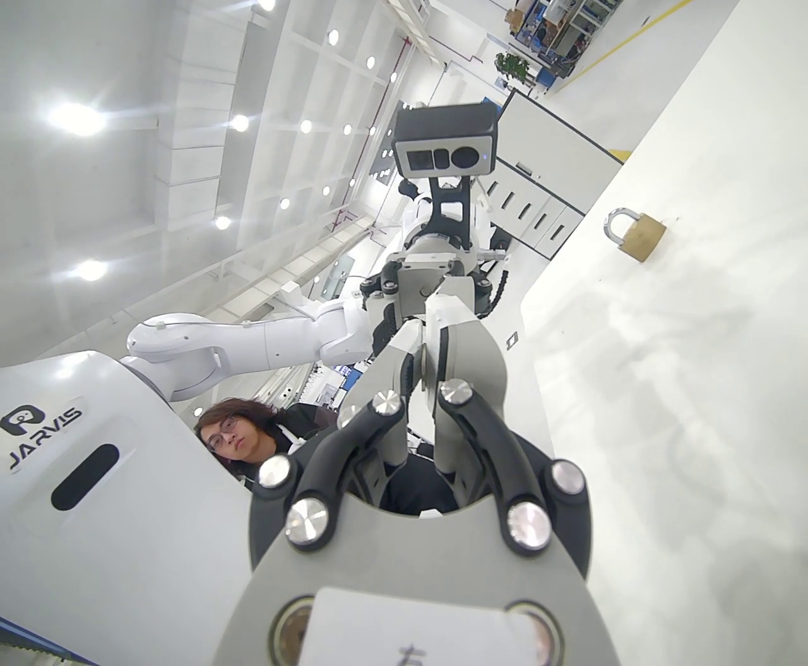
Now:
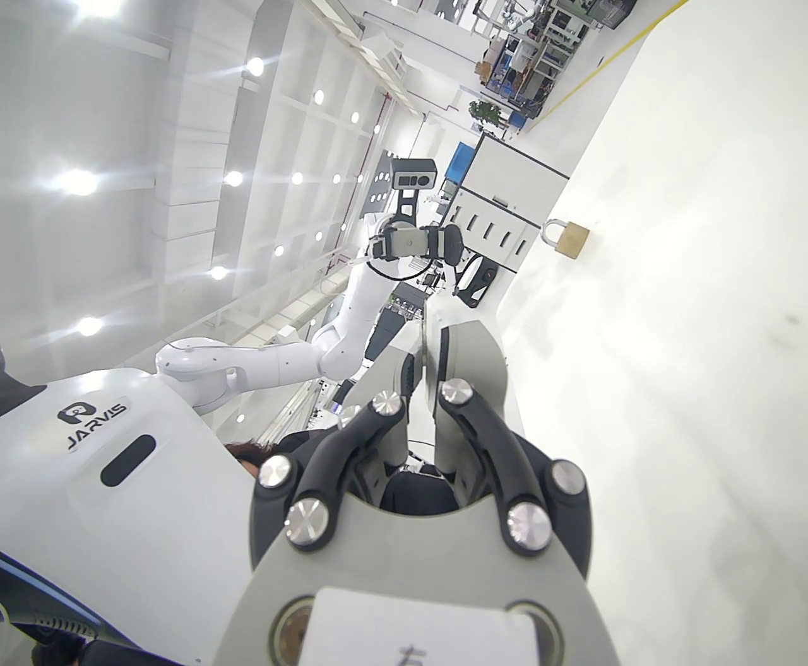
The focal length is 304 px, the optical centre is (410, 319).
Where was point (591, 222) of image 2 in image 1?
[671, 218]
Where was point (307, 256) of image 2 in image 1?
[313, 211]
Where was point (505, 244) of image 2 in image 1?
[524, 216]
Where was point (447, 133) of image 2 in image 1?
[468, 86]
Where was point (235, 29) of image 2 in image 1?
out of view
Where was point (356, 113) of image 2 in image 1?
[373, 58]
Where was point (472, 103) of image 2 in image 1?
[499, 55]
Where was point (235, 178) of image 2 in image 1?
[241, 123]
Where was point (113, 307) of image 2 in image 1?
[116, 252]
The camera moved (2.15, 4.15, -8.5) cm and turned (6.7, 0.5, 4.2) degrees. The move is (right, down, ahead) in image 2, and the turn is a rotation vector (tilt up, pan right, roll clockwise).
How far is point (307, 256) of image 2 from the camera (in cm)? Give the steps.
Match in image 1: (313, 211)
Lens distortion: small
Corrected for the turn = (313, 211) rotated by (-6.7, -0.5, -4.2) degrees = (307, 256)
Disparity in x = 307 - 307 = 0 px, too small to triangulate
Depth by eye ~ 592.4 cm
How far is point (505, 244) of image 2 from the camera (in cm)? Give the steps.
Match in image 1: (524, 216)
Lens distortion: small
Corrected for the turn = (524, 216) rotated by (-6.7, -0.5, -4.2) degrees = (511, 247)
Disparity in x = 511 - 505 = 6 px, too small to triangulate
Depth by eye ~ 248.6 cm
